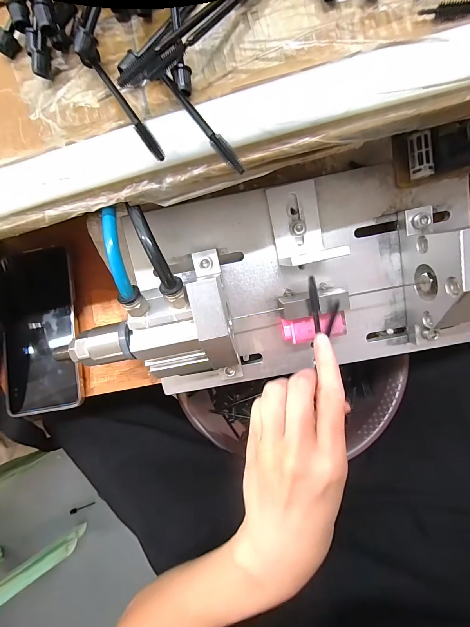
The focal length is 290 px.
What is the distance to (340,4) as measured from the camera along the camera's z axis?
0.159m

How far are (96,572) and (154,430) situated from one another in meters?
1.209

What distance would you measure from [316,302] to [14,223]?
19.7 cm

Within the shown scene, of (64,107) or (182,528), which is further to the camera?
(182,528)

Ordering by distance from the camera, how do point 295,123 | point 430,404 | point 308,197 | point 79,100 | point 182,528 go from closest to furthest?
point 295,123
point 79,100
point 308,197
point 182,528
point 430,404

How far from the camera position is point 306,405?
0.185 meters

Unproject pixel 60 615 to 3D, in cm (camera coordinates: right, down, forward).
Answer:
(-60.0, 104.1, 101.2)

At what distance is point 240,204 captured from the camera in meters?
0.233

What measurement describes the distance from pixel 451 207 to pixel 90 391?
359 millimetres

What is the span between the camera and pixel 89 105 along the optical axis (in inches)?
6.81

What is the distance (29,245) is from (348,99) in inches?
14.22

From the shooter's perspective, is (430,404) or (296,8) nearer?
(296,8)

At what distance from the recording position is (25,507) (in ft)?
3.752

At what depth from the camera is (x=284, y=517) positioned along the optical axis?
175 millimetres

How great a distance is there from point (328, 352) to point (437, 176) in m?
0.164

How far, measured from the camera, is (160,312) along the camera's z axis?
19.8 centimetres

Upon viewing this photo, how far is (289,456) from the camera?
17.6 cm

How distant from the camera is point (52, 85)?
17.8 centimetres

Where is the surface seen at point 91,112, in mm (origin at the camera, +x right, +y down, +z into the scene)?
(-84, -118, 173)

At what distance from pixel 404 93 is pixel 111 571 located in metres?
1.596

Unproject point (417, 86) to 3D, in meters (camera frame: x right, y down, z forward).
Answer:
(0.087, -0.109, 0.140)

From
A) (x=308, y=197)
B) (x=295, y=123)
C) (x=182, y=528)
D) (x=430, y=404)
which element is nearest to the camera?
(x=295, y=123)

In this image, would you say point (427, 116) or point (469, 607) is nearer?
point (427, 116)
